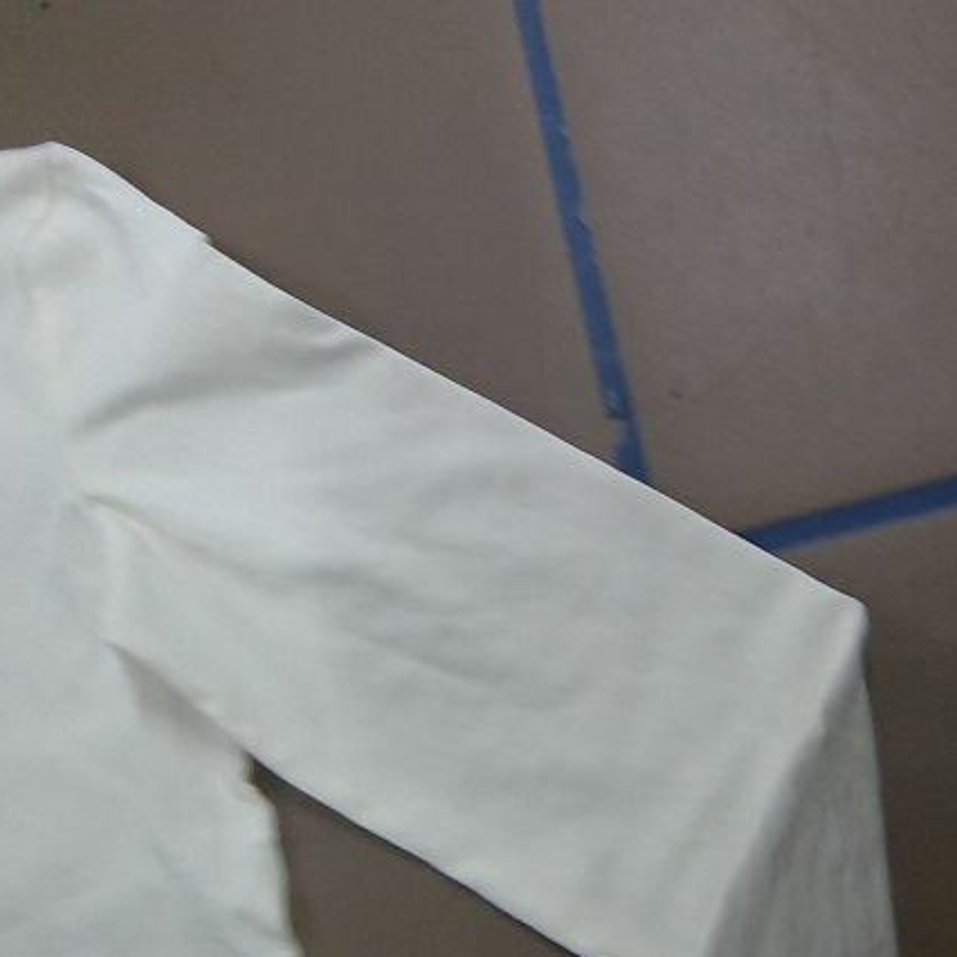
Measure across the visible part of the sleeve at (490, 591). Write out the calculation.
Physical size ≈ 14.6 cm
Endpoints: (342, 810), (584, 454)
Size in pixels = sqrt((584 - 342)^2 + (810 - 454)^2) = 430 px
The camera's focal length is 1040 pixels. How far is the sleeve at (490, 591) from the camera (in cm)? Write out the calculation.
Distance = focal length * physical size / size in pixels = 1040 * 14.6 / 430 = 35.3 cm
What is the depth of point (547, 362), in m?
0.37
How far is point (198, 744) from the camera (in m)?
0.36
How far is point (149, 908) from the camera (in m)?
0.35
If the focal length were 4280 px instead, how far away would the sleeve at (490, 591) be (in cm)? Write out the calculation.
Distance = focal length * physical size / size in pixels = 4280 * 14.6 / 430 = 145.3 cm
